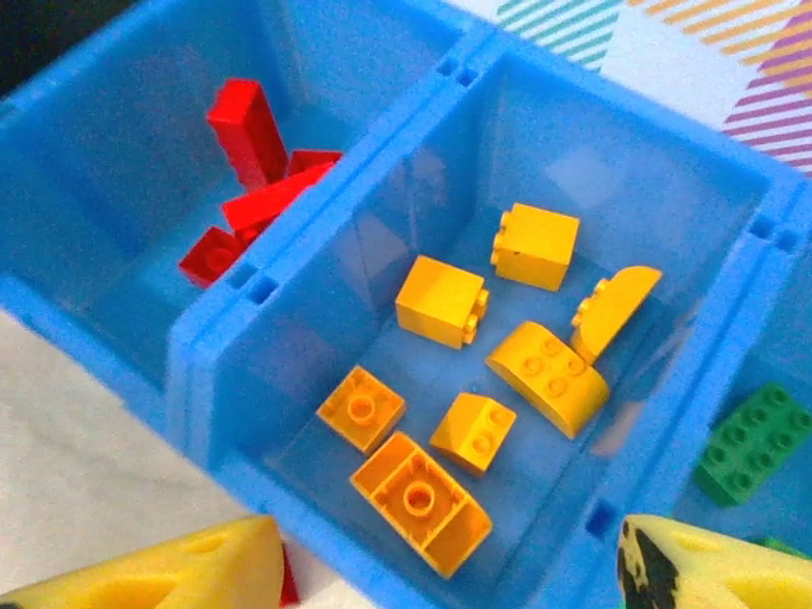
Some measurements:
Question: one word, left or right: which side of the red block seen at (241, 118) is the yellow brick seen at (534, 360) on in the picture?
Answer: Right.

Question: Which way does the red block seen at (241, 118) have to go in the picture to reach the yellow brick seen at (534, 360)? Up or down?
Answer: Down.

Question: Would a 80 mm advance of the gripper leave its fingertips short of the spot where they're even with the yellow brick seen at (534, 360)? Reply YES or NO.
Answer: YES.

